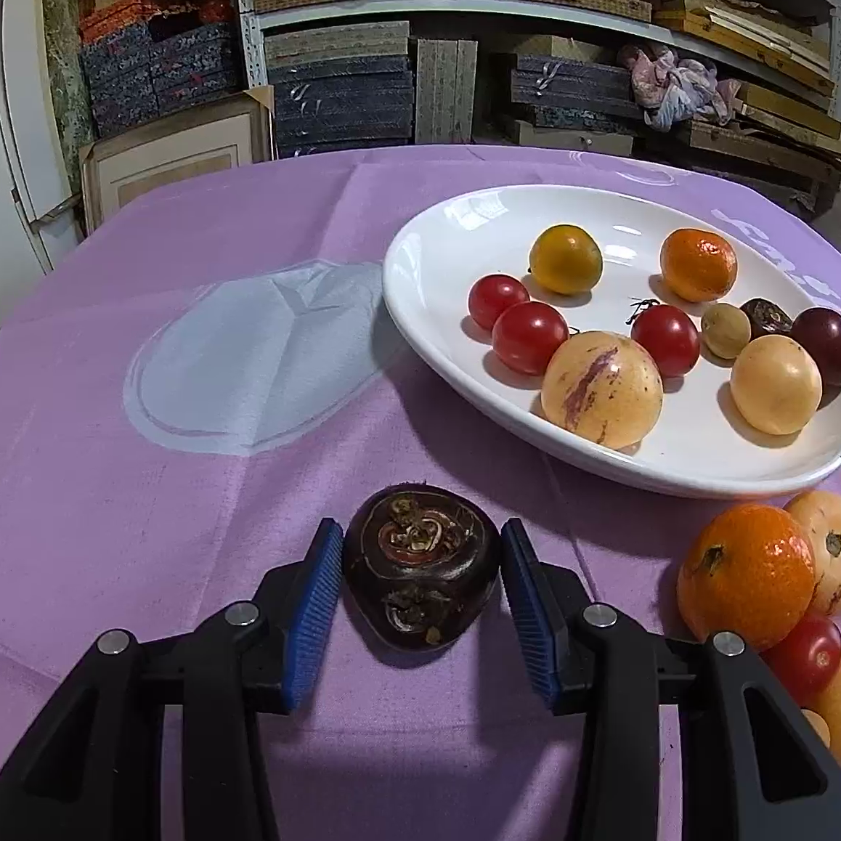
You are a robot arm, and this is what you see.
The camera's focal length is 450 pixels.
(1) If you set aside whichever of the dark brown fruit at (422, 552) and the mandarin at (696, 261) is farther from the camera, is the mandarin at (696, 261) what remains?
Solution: no
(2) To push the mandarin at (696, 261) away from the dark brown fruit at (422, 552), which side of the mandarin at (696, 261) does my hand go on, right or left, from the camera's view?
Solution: left
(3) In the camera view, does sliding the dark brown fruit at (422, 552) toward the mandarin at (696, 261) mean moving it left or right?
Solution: right
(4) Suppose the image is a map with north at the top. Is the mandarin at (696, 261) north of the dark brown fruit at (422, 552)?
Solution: yes
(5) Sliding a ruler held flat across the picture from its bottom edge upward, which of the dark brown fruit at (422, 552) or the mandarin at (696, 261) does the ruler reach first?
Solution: the dark brown fruit
